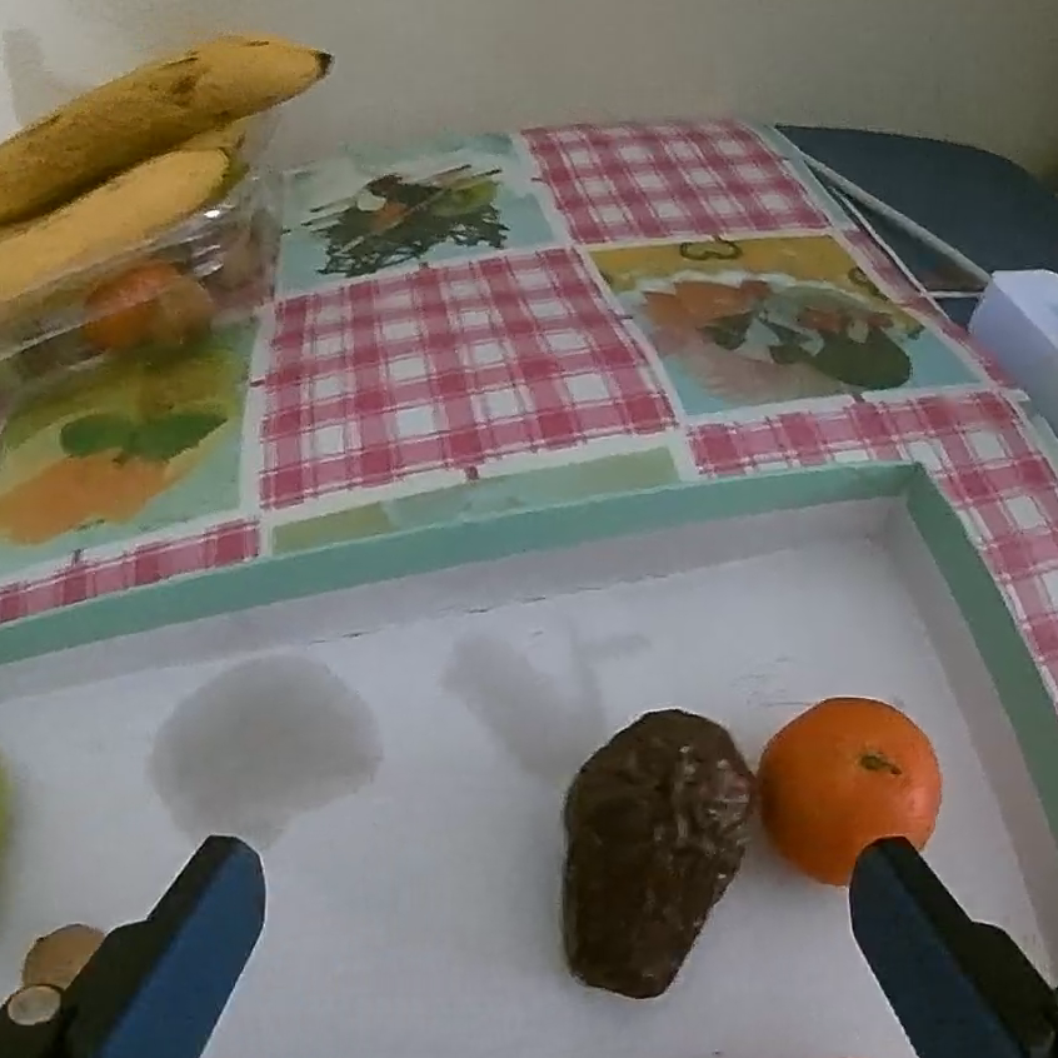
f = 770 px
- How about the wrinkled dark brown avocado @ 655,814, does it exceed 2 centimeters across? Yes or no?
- Yes
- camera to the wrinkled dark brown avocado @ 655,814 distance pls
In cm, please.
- Roughly 13.5 centimeters
